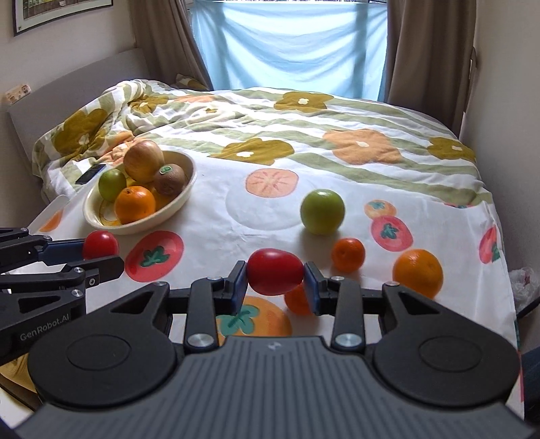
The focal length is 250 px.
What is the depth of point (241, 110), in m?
1.11
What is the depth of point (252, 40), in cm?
137.6
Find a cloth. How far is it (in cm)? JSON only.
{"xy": [430, 34], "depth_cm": 87.8}
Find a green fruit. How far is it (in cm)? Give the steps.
Pixel: (323, 208)
Edge pixels: (322, 189), (322, 234)
Size in pixels = 234 - 189 = 45 px
True size: about 5.3 cm
Distance = focal length * true size / size in pixels = 250 * 5.3 / 45 = 29.4 cm
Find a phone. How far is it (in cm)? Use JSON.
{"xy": [96, 168], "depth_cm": 82.8}
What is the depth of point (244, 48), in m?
1.43
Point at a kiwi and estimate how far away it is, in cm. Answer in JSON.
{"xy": [169, 180], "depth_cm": 33.9}
